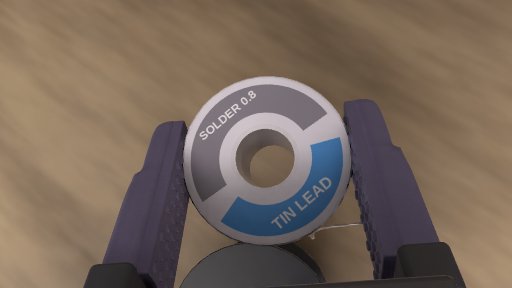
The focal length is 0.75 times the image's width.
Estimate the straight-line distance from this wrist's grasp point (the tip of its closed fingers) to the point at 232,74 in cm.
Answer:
15.7

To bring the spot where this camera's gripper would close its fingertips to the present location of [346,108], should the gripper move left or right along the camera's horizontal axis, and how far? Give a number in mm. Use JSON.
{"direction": "right", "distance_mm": 25}

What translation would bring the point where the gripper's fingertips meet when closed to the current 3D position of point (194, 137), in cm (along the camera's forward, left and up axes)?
(-1.0, 2.2, -0.3)

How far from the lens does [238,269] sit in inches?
7.32

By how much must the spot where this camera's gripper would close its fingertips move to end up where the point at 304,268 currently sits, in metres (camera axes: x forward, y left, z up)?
(0.052, -0.020, -0.064)

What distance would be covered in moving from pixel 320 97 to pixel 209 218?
50 millimetres

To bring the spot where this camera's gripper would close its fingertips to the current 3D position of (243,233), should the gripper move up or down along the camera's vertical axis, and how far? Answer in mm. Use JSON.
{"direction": "down", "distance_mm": 31}

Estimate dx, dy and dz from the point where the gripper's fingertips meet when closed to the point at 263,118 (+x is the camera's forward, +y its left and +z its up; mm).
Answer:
(-12, 1, 3)

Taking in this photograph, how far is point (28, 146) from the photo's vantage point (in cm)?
29.0

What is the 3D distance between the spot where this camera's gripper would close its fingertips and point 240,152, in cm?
1.3

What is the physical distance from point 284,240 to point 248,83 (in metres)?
0.049

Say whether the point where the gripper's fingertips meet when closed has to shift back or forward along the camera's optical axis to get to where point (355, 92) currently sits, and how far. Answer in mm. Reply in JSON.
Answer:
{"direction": "forward", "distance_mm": 135}

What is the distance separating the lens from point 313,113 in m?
0.117

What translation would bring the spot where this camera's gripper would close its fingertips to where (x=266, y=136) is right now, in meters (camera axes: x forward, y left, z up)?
(0.000, 0.000, -0.002)

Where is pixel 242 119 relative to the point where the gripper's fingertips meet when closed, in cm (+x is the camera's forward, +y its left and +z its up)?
(-1.1, 0.7, 0.3)

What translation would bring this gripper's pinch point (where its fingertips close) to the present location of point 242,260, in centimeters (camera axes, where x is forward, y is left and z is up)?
(5.6, 1.0, -6.1)

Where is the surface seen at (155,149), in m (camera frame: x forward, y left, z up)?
(0.117, 0.031, -0.002)

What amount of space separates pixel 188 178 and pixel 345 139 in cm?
4.9

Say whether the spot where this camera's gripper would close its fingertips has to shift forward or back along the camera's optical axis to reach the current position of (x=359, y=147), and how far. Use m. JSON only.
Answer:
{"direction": "back", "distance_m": 0.025}

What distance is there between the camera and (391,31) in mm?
270
